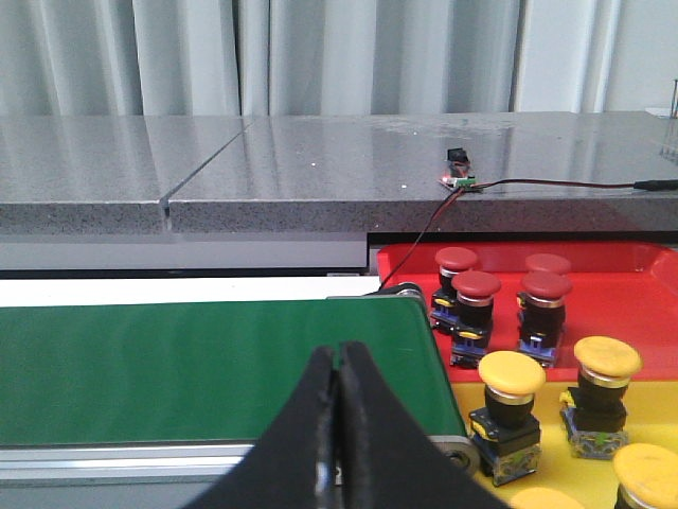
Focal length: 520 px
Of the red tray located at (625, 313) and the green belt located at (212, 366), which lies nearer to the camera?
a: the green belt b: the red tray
a
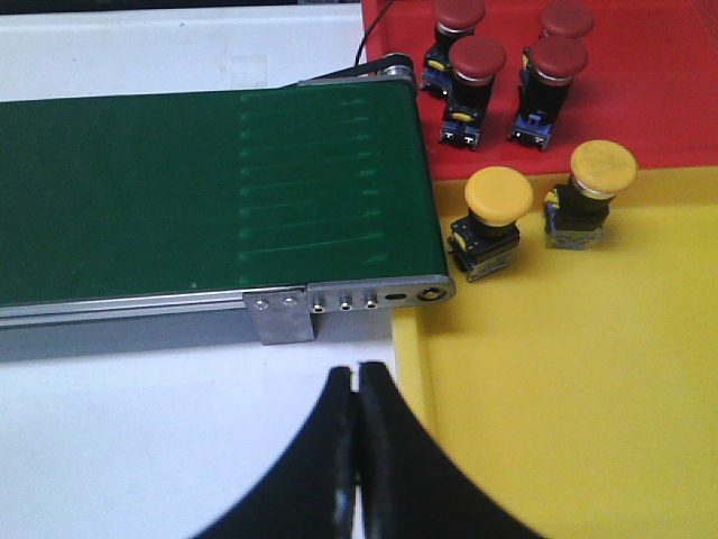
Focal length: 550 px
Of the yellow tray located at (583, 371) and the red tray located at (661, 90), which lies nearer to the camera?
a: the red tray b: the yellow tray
b
